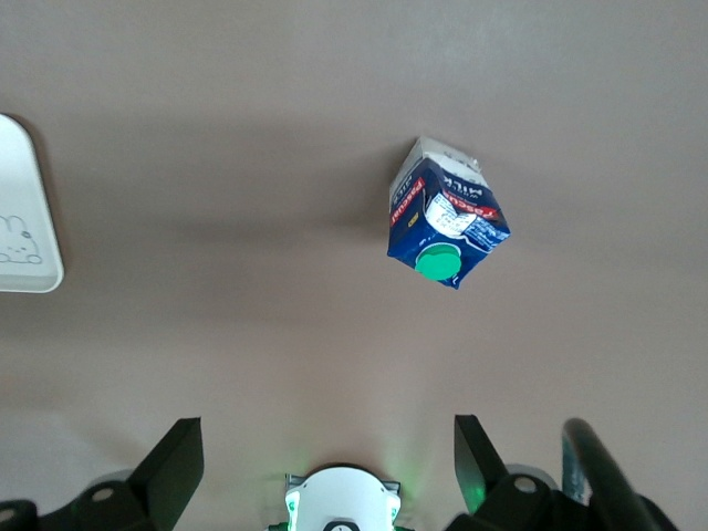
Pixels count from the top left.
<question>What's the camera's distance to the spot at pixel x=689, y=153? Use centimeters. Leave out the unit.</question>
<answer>48.0</answer>
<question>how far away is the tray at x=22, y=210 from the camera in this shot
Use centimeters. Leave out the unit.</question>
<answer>51.3</answer>
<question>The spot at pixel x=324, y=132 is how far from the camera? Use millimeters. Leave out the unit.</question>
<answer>477</answer>
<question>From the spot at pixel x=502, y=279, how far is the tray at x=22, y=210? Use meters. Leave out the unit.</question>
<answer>0.598</answer>
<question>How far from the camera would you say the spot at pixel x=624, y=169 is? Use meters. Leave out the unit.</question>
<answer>0.489</answer>
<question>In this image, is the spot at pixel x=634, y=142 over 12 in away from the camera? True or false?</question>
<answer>True.</answer>
